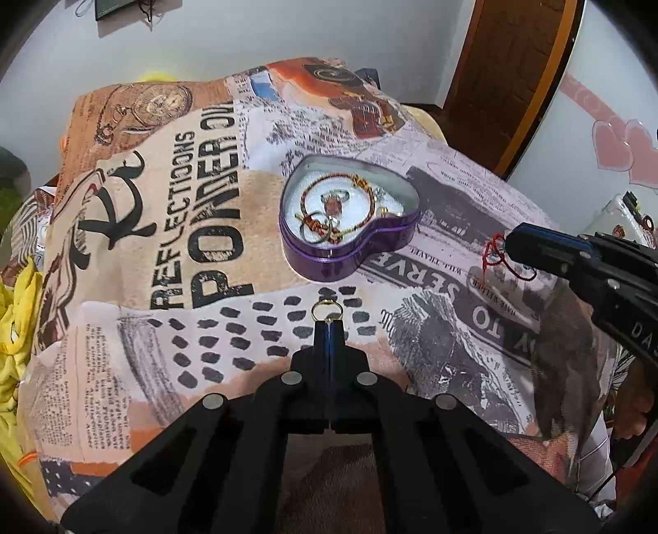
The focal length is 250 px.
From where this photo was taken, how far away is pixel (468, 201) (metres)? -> Somewhere near 0.215 metres.
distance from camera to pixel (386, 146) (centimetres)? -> The depth is 26.4 centimetres.
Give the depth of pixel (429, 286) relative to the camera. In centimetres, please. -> 15.7 centimetres.
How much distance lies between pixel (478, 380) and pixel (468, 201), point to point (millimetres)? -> About 168 millimetres apart.
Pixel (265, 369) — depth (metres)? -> Somewhere near 0.117 metres.
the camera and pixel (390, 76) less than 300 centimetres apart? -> yes
